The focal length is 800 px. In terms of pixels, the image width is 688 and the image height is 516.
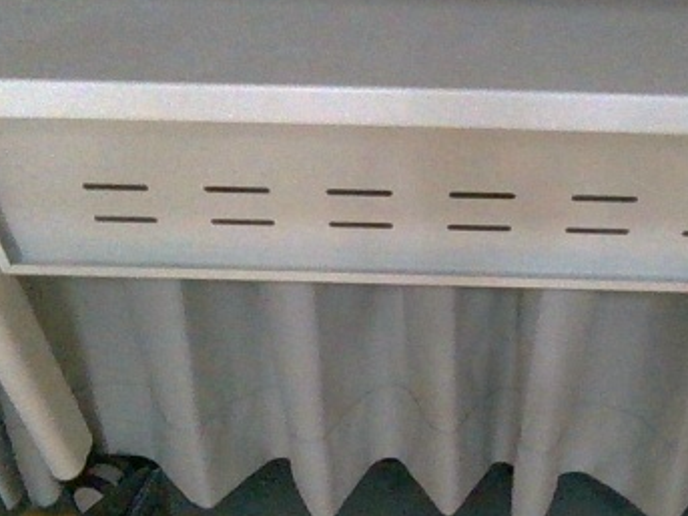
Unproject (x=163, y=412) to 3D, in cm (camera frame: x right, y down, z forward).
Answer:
(-16.7, 14.4, 75.1)

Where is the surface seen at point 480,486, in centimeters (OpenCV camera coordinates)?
(14.2, 23.8, 81.4)

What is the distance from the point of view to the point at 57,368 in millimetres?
697

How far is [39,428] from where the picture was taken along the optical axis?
0.687 meters

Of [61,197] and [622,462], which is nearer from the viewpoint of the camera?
[61,197]

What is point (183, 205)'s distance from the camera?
0.589 m

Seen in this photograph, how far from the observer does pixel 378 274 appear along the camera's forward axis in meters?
0.609

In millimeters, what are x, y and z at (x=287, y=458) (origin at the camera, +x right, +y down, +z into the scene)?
(-59, 213, 844)

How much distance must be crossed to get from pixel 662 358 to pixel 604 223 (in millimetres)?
218

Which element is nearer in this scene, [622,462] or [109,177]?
[109,177]

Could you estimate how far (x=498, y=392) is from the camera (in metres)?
0.755

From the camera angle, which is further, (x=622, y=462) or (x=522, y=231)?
(x=622, y=462)

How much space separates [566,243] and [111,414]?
0.469 m

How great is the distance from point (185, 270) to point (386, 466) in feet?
1.064

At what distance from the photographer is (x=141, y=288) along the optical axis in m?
0.691

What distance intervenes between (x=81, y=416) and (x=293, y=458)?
197 mm

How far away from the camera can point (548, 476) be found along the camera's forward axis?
0.748 metres

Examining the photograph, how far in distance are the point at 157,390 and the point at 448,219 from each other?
0.327 meters

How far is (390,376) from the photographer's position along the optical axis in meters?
0.765

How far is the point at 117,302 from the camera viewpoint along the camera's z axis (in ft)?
2.405

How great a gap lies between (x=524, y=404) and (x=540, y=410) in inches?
0.79
